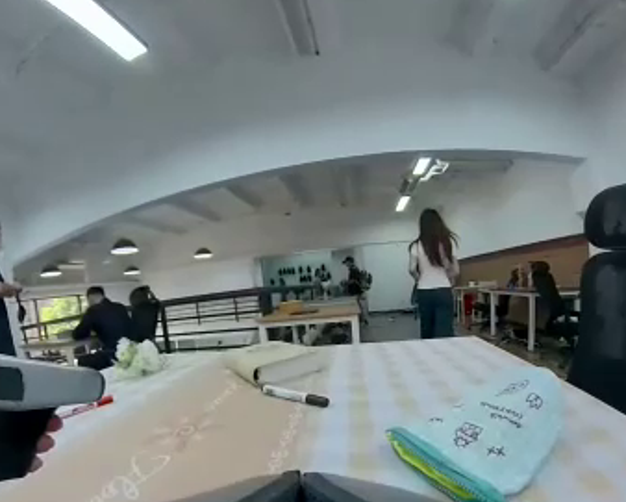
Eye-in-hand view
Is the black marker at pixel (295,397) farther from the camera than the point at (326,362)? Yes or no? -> no
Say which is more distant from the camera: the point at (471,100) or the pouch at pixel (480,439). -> the point at (471,100)
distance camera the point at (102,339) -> 2.16 metres
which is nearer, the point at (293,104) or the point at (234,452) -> the point at (234,452)
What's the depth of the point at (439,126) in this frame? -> 3.05 metres
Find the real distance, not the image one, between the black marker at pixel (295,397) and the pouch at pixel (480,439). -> 0.30 metres
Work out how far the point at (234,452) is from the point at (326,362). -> 0.39 metres
